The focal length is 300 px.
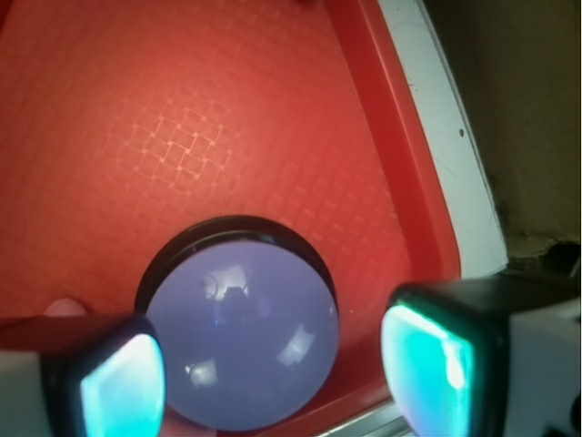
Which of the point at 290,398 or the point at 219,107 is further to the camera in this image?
the point at 219,107

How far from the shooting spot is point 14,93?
11.7 cm

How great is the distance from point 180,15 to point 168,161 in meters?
0.067

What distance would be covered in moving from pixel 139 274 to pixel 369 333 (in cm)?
11.2

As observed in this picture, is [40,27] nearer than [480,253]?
Yes

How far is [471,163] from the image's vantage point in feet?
0.523

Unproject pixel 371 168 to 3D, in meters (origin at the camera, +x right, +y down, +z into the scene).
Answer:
(0.046, -0.026, 0.145)

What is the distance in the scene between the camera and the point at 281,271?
0.337 feet

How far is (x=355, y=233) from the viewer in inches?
5.69

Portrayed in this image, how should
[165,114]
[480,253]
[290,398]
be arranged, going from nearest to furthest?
[290,398] < [165,114] < [480,253]

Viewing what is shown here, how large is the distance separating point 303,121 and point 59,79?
108 millimetres

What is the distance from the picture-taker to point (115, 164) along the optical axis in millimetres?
125

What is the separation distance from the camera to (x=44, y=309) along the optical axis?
0.120 metres

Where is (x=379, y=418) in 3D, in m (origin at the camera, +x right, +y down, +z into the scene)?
(0.048, 0.090, 0.133)

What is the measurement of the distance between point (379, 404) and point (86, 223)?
152 millimetres

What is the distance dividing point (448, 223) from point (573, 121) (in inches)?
2.91

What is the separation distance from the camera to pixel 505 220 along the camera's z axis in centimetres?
16.4

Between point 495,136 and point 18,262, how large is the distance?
0.791ft

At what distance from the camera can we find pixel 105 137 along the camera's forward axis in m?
0.124

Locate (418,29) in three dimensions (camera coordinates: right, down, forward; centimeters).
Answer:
(7.7, -10.4, 15.3)

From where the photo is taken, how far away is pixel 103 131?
0.124 metres

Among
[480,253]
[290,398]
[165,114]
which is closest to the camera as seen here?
[290,398]

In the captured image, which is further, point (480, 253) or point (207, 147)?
point (480, 253)
